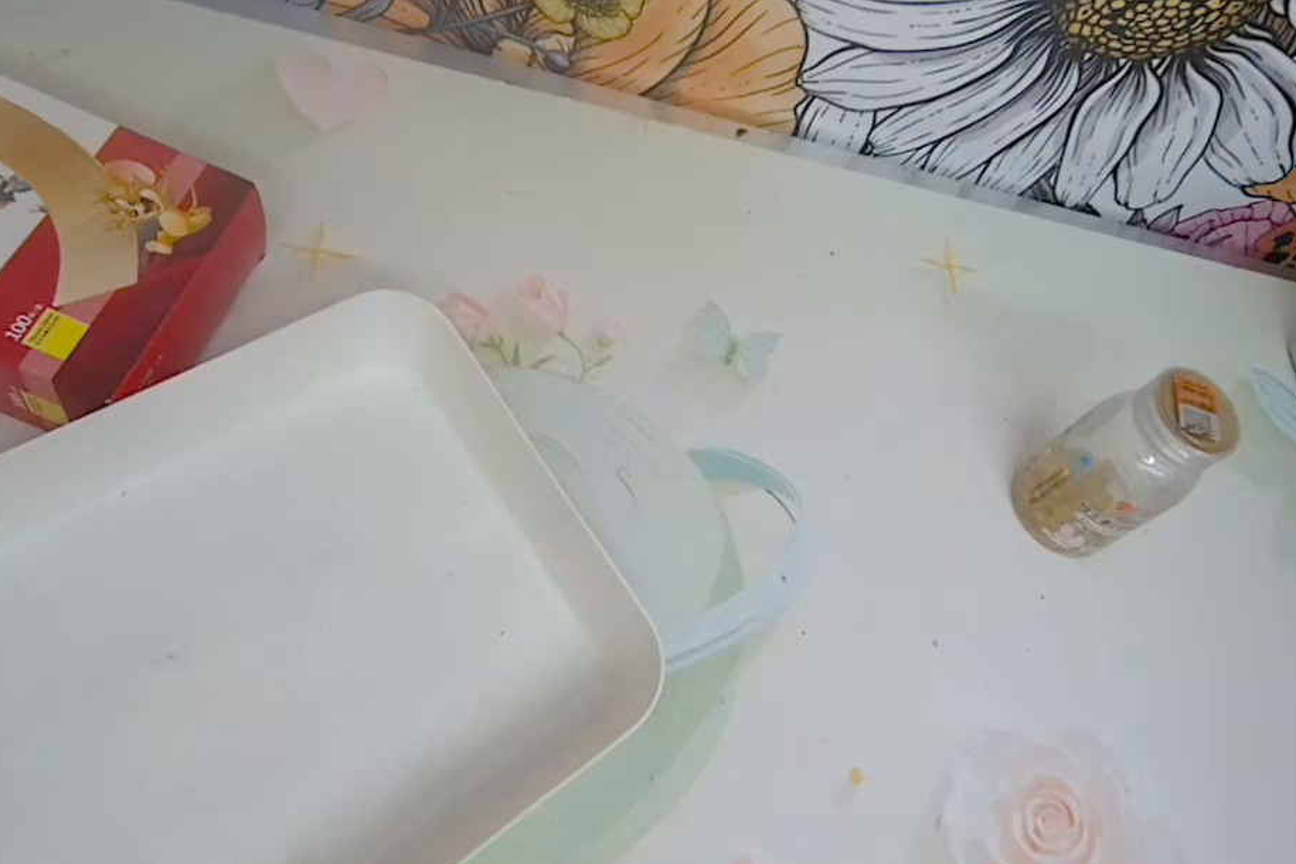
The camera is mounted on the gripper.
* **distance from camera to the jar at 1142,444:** 39.8 cm
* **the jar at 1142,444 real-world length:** 10.2 cm
